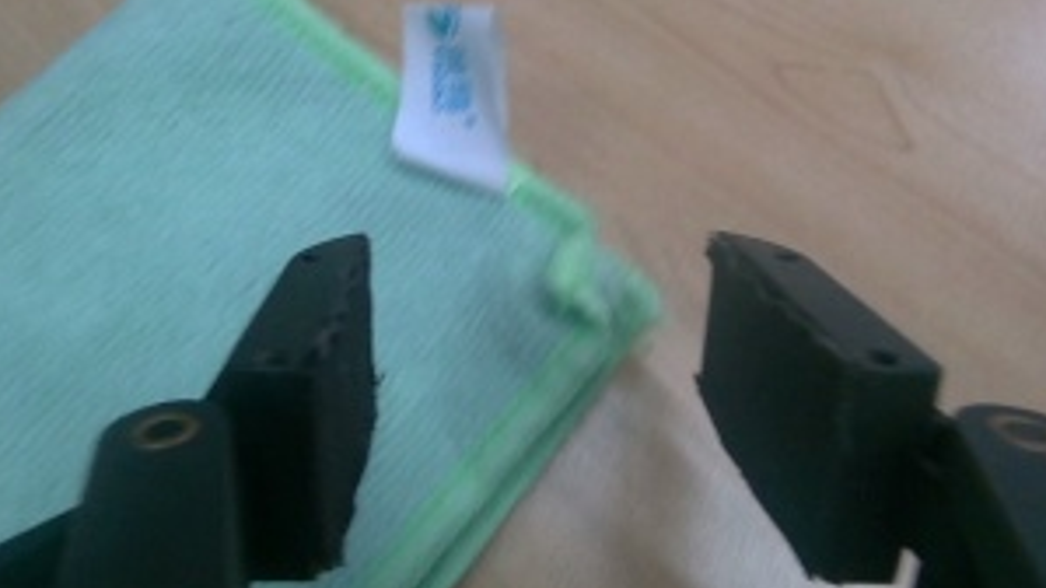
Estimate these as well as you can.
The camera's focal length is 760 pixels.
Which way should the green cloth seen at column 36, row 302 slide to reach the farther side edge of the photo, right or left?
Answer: Right
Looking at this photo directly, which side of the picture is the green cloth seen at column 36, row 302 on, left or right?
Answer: Left
